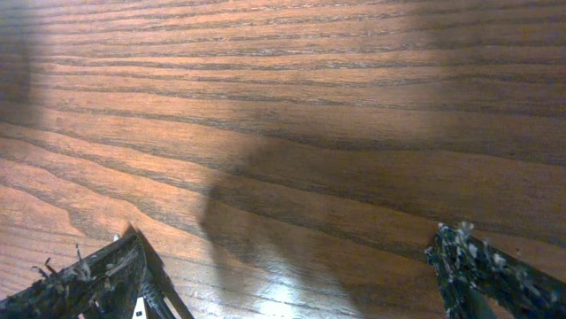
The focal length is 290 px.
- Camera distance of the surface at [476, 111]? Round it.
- Approximately 10 cm
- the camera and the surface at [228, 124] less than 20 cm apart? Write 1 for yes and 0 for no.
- 1
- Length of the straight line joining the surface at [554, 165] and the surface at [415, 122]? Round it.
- Approximately 4 cm
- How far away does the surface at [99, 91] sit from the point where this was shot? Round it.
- Approximately 15 cm
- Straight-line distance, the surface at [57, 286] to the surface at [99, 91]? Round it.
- Approximately 12 cm
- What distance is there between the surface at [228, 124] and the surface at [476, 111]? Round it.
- Approximately 10 cm
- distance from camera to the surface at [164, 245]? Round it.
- Approximately 13 cm
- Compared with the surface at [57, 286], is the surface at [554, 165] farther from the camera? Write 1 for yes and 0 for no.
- 1
